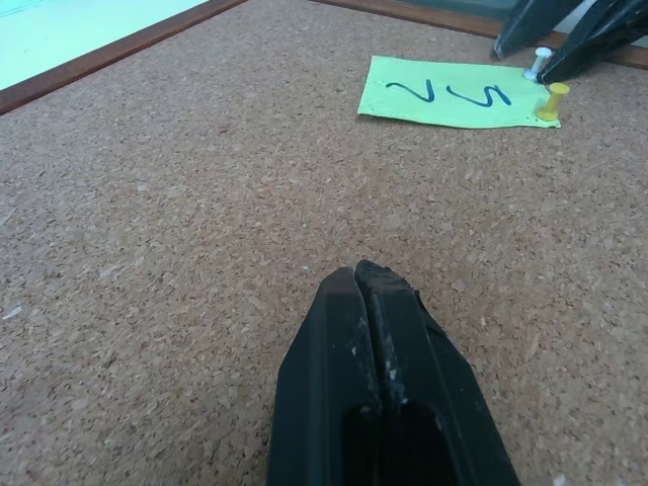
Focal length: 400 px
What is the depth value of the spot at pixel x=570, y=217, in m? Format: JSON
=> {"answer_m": 0.120}
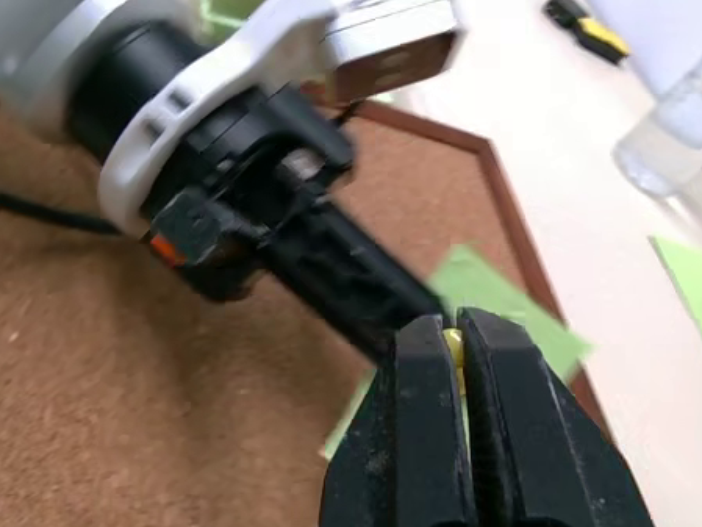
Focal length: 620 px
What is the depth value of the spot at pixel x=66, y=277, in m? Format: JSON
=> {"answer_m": 0.220}
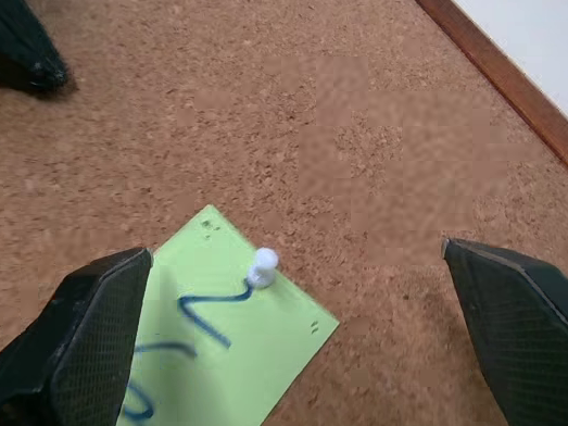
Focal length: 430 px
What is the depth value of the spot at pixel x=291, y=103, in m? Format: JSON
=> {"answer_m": 0.167}
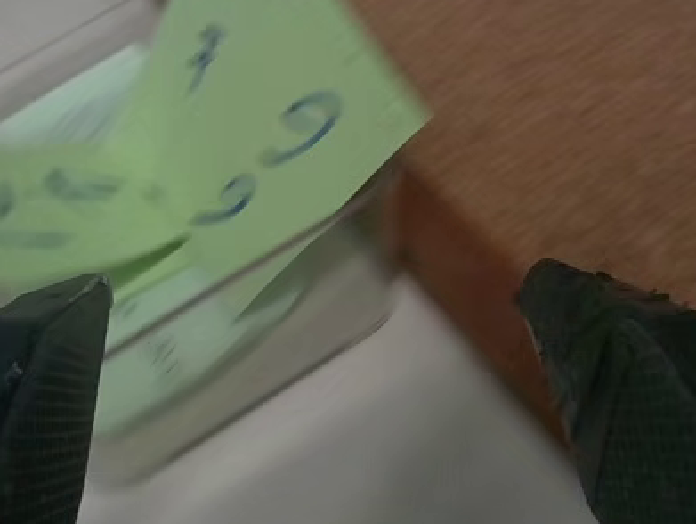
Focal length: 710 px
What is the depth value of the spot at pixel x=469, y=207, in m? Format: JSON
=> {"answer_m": 0.185}
